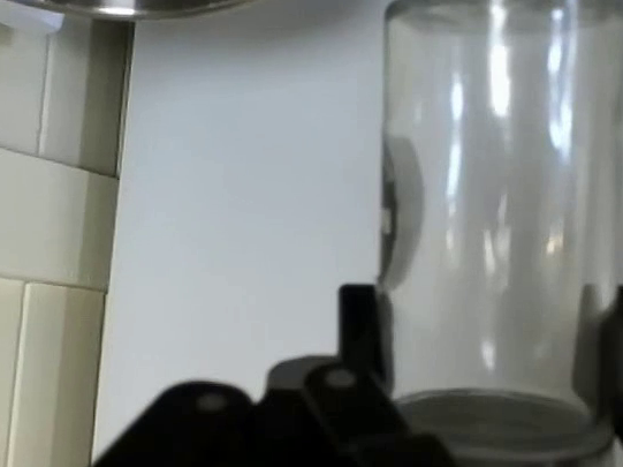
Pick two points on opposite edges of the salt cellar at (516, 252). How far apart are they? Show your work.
Physical size ≈ 4.2 cm
Edge pixels: (380, 247), (615, 256)
Size in pixels = √((615 - 380)² + (256 - 247)²) = 235 px
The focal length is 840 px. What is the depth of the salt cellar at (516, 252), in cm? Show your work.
Depth = focal length · physical size / size in pixels = 840 · 4.2 / 235 = 15.0 cm
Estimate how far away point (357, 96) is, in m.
0.563
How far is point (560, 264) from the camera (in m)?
0.144
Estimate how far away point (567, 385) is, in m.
0.144
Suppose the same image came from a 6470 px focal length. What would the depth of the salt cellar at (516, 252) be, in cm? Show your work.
Depth = focal length · physical size / size in pixels = 6470 · 4.2 / 235 = 115.6 cm
